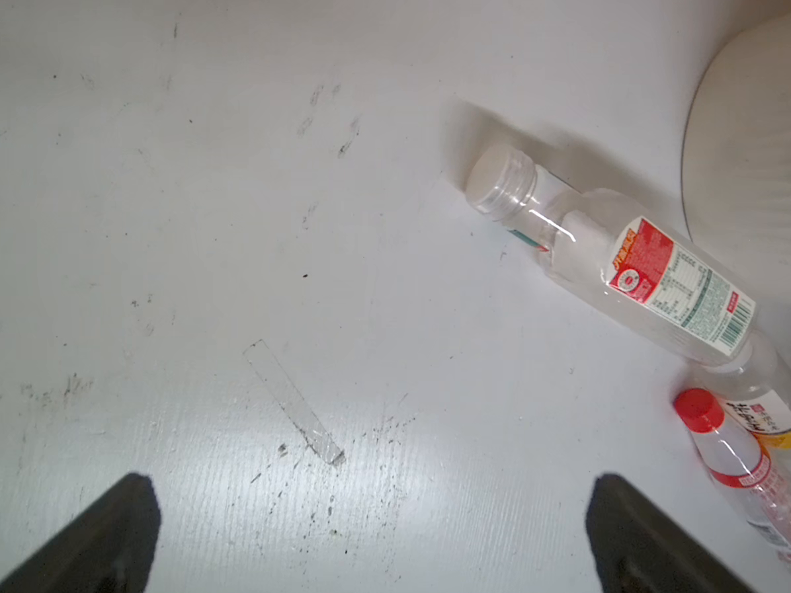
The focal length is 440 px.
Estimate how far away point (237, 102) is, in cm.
22.3
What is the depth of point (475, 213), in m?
0.285
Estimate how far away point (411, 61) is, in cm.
25.8
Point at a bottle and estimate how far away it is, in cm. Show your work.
Position in the image: (756, 484)
Edge pixels: (732, 503), (779, 463)
Span in pixels = √((779 - 732)² + (503 - 463)²) = 62 px
Physical span ≈ 4.9 cm
Depth = focal length · physical span / span in pixels = 440 · 4.9 / 62 = 34.8 cm
